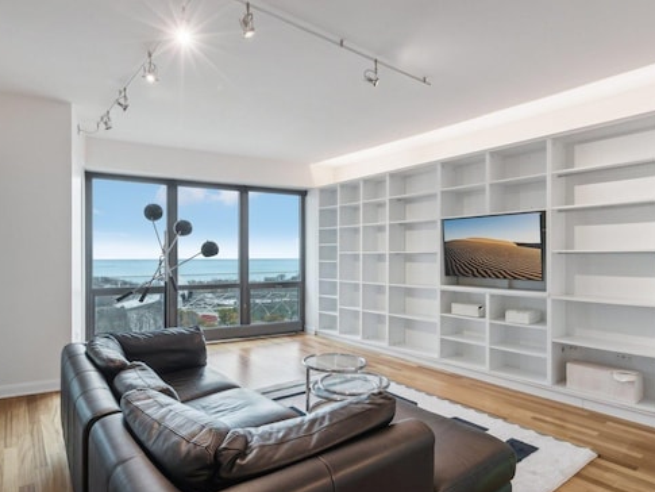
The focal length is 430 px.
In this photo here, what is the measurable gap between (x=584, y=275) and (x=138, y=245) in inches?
207

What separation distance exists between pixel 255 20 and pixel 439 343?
3.60 m

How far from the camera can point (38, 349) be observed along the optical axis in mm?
4027

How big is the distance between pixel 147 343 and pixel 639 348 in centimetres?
376

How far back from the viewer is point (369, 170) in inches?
244

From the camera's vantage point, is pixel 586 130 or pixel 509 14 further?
pixel 586 130

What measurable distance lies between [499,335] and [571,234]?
1215 mm

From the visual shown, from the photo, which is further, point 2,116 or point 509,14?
point 2,116

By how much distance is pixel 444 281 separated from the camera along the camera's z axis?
475 cm

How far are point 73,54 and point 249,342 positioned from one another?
4.16 meters

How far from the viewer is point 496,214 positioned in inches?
165

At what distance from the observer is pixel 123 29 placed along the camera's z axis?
108 inches

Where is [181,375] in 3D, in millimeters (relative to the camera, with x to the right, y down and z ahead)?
(-1048, 936, 3120)

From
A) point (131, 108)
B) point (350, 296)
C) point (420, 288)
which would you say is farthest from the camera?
point (350, 296)

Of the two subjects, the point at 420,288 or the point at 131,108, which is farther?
the point at 420,288

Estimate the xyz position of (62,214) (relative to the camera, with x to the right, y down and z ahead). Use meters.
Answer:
(-2.46, -0.29, 4.12)

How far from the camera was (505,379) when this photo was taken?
4.02 meters

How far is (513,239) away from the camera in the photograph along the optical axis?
4.02 m

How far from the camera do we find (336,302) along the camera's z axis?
21.5 feet

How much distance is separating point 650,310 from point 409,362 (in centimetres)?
248

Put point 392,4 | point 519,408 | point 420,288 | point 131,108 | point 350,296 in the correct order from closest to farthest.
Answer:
1. point 392,4
2. point 519,408
3. point 131,108
4. point 420,288
5. point 350,296

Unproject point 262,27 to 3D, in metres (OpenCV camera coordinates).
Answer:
(-0.39, -1.34, 2.69)

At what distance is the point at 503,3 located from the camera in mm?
2370
